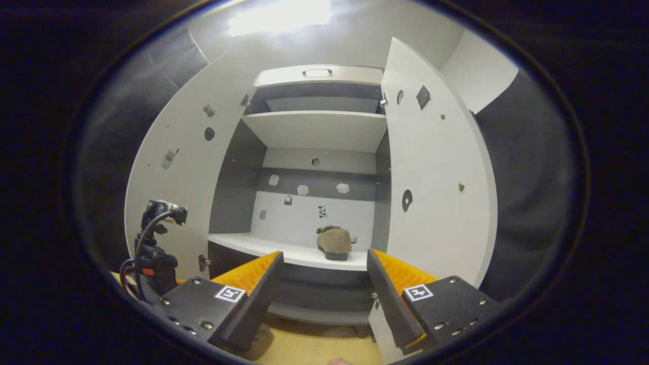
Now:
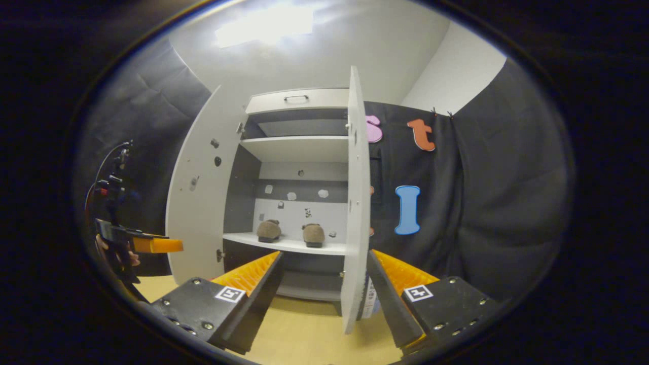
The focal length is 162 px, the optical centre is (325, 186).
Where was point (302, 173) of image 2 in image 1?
[318, 162]
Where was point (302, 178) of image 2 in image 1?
[317, 168]
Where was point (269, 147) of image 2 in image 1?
[279, 126]
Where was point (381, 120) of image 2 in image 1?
hidden
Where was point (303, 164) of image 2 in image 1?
[319, 152]
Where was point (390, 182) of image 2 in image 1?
hidden
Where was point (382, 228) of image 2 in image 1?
hidden
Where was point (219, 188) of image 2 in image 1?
[208, 172]
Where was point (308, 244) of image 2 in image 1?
[328, 255]
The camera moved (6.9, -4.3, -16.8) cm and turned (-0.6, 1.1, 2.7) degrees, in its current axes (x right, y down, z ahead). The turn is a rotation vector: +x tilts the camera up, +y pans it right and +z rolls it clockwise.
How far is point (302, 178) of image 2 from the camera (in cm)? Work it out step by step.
Match in image 1: (317, 168)
Lens distortion: small
Corrected for the turn = (317, 168) rotated by (0.6, -1.1, -2.7) degrees = (313, 167)
Shift in x = 313 − 302 = 11 px
Pixels from centre = 313 − 325 = -12 px
Depth = (focal length × move right − pixels from centre × move ahead) / shift = (162 × 6.9 − (-12) × (-16.8)) / 11 = (1117.8 − 201.6) / 11 = 916.2 / 11 = 83.3 cm
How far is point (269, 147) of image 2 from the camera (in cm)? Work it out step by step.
Match in image 1: (279, 126)
Lens distortion: too large to triangulate
Depth ≈ 68.7 cm
